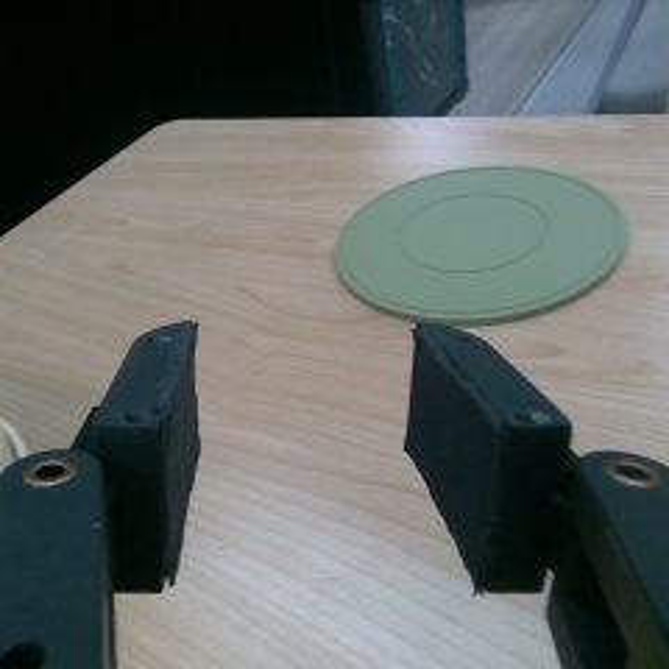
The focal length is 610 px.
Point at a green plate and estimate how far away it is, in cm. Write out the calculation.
Location: (480, 243)
Opposite edges: (334, 254), (627, 236)
Apparent size = sqrt((627 - 334)^2 + (254 - 236)^2) = 294 px
Physical size: about 15.6 cm
Distance from the camera = focal length * physical size / apparent size = 610 * 15.6 / 294 = 32.4 cm
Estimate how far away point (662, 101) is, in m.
1.565
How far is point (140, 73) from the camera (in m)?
1.298
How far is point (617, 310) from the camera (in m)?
0.282
